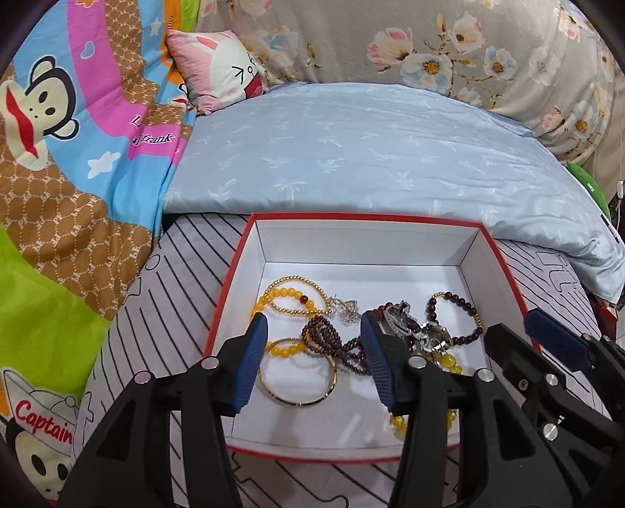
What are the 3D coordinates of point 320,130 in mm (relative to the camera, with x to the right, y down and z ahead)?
(16, -240, 425)

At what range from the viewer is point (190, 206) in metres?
0.29

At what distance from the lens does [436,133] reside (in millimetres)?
461

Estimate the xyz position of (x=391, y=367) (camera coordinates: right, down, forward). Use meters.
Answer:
(0.028, 0.040, 0.074)

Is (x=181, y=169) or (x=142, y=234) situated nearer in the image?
(x=142, y=234)

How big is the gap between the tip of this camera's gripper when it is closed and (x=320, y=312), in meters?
0.07

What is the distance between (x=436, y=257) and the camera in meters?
0.23

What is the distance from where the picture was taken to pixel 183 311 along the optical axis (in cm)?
20.7

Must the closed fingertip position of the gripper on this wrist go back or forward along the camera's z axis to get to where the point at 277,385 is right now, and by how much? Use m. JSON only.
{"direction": "forward", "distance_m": 0.034}

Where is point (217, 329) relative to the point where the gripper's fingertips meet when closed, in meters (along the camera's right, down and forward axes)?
(-0.060, 0.013, 0.007)

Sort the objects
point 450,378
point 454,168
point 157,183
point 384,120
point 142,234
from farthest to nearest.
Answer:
1. point 384,120
2. point 454,168
3. point 157,183
4. point 142,234
5. point 450,378

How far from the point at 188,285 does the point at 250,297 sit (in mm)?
83

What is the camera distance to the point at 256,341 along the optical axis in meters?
0.10

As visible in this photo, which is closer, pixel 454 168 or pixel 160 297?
pixel 160 297

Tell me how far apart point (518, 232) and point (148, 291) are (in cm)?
48.1

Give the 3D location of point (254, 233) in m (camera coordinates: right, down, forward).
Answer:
(-0.052, -0.019, 0.210)

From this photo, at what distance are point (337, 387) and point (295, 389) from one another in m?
0.03

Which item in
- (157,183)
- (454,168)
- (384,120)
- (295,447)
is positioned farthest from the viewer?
(384,120)

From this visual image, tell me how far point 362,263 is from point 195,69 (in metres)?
0.75

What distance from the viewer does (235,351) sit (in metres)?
0.09

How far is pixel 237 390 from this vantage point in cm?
6.7

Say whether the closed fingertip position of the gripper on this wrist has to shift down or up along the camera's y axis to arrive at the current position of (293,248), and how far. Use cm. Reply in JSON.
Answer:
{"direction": "up", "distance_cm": 4.0}

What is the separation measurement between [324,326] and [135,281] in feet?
0.77

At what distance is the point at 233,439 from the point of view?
0.13 metres

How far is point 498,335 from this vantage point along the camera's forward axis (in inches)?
3.42

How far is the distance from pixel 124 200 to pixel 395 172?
0.40m

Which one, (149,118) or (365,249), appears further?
(149,118)
